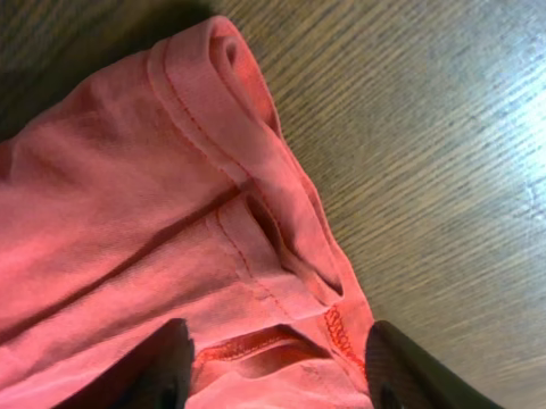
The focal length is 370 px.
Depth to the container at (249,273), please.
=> I can't find the container in this picture.
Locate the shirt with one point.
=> (247,227)
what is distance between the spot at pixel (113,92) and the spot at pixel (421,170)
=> Looks like 9.4 centimetres.
